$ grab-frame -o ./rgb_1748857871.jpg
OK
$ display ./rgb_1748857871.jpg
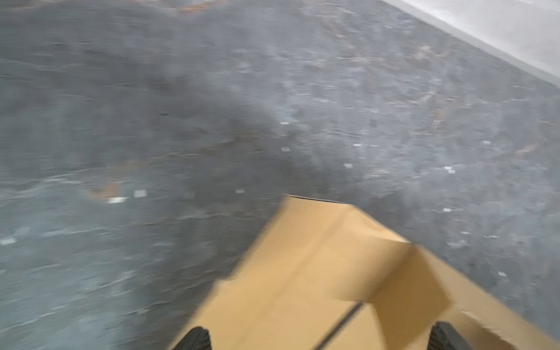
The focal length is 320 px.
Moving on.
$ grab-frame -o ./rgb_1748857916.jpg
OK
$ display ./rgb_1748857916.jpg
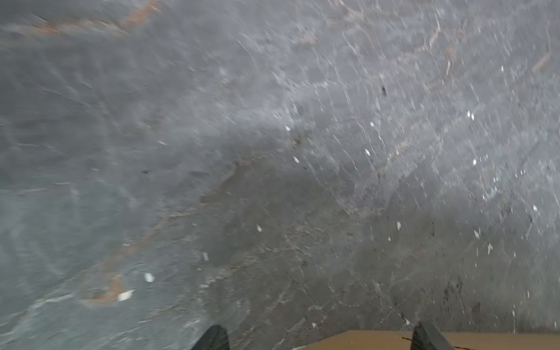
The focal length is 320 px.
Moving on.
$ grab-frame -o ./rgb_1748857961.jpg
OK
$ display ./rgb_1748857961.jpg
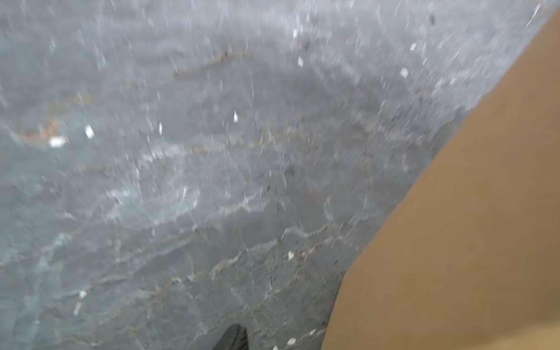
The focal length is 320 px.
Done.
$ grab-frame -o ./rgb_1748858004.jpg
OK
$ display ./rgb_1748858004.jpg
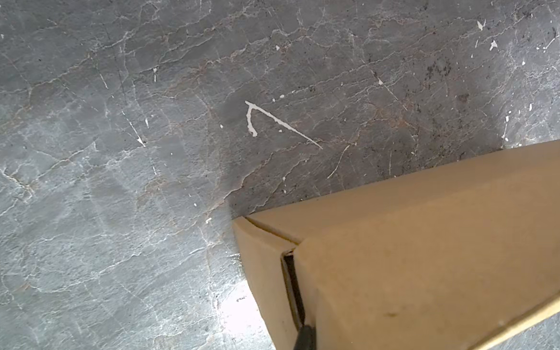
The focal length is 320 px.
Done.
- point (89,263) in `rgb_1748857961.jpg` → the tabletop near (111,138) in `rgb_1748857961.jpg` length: 2 in
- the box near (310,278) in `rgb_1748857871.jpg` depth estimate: 8 in
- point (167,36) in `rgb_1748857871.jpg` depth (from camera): 11 in
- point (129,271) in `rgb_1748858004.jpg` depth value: 9 in
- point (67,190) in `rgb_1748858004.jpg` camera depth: 9 in
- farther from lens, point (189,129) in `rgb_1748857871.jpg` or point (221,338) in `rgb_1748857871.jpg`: point (189,129) in `rgb_1748857871.jpg`
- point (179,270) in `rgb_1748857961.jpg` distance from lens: 6 in
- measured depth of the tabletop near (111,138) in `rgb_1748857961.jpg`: 7 in
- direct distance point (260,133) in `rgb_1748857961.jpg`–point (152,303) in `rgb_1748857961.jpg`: 4 in
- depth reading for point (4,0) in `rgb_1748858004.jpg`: 8 in
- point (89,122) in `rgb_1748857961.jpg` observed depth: 7 in
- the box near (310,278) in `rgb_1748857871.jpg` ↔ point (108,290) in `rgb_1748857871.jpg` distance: 5 in
